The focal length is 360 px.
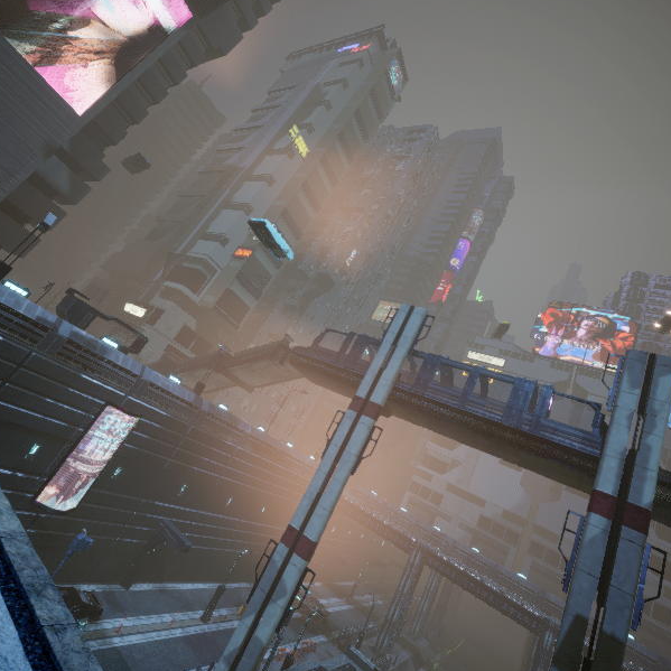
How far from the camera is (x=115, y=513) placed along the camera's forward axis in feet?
82.9

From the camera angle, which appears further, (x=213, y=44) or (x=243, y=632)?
(x=213, y=44)

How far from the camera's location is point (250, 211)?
5189 centimetres

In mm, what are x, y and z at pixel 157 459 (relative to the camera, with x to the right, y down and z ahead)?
(-13148, 9176, 26816)

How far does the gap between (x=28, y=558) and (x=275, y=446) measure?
118ft

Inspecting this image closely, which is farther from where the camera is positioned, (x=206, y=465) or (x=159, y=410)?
(x=206, y=465)

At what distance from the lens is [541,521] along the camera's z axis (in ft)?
231

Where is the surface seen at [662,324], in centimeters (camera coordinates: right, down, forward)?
(3484, -121, 3753)

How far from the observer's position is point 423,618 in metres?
50.3

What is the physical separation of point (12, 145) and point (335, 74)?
55.1 meters

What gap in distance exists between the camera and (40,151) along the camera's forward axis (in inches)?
1031

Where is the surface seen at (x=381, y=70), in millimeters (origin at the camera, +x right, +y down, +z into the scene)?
(8228, -47387, 63407)

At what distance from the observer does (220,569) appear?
3521cm

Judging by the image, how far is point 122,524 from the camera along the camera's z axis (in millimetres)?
25935

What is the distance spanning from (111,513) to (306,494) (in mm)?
13892

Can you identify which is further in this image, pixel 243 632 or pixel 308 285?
pixel 308 285

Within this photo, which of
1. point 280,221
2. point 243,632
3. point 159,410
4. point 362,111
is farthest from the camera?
point 362,111

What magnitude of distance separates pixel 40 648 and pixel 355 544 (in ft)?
214

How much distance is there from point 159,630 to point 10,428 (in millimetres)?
16494

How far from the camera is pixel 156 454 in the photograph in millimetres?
26719

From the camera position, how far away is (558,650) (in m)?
14.8

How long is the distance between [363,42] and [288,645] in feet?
291

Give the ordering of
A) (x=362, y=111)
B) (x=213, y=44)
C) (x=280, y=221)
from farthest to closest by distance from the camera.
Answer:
(x=362, y=111), (x=280, y=221), (x=213, y=44)
